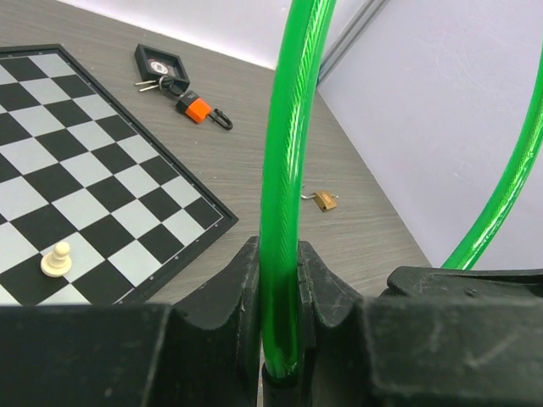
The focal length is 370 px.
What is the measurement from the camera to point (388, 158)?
0.80 m

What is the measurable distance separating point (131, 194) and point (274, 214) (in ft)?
1.03

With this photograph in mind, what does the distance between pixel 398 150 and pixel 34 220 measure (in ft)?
2.24

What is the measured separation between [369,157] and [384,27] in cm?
29.2

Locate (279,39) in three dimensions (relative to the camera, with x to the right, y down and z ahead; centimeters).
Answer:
(1.9, -36.4, 81.3)

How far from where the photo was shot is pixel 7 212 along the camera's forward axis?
0.30 metres

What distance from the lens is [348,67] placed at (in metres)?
0.88

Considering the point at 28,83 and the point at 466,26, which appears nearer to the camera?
the point at 28,83

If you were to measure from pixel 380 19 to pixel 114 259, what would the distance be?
0.78m

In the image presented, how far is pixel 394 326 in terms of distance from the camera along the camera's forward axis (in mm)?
33

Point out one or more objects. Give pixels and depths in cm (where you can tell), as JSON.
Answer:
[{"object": "cable", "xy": [285, 170]}, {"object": "pawn", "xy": [56, 259], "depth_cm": 28.6}]

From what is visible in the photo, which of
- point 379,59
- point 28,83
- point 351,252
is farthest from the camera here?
point 379,59

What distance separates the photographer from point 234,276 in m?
0.10

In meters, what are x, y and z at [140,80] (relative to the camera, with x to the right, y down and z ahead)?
(-0.192, -0.181, 0.545)

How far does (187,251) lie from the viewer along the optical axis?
0.38 metres

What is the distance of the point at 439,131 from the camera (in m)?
0.72

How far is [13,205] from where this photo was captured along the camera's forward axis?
0.31 meters
